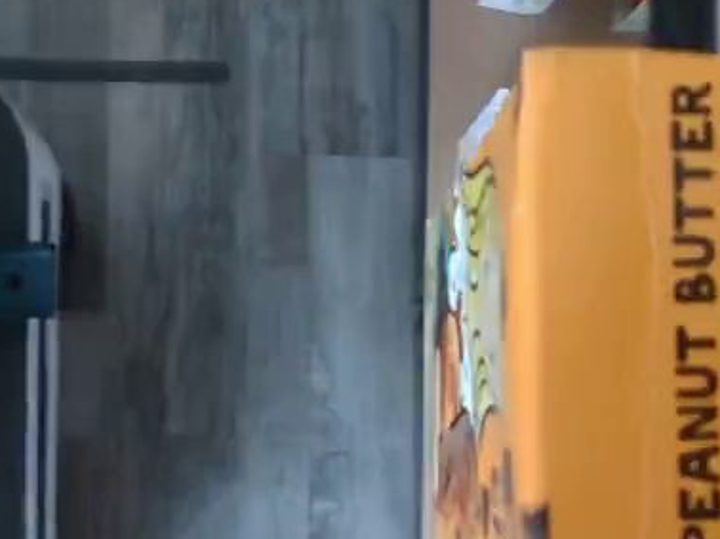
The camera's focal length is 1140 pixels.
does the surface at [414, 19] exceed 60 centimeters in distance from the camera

yes

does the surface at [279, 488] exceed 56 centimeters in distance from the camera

yes

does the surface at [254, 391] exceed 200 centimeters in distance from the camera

no

